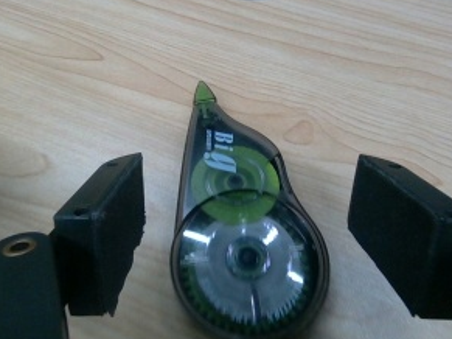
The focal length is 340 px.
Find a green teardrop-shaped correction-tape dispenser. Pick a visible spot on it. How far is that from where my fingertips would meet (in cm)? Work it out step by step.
Where the fingertips would meet: at (240, 182), depth ≈ 11.2 cm
Green teardrop-shaped correction-tape dispenser: at (249, 257), depth ≈ 10.3 cm
Forward = object depth − fingertip depth = 10.3 − 11.2 = -0.9 cm
Right of the fingertips ≈ 0.2 cm
Down from the fingertips ≈ 2.2 cm
Distance = √(forward² + right² + down²) = √((-0.9)² + 0.2² + 2.2²) = 2.4 cm
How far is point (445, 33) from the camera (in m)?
0.184
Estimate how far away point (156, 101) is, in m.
0.156
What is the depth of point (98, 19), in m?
0.188
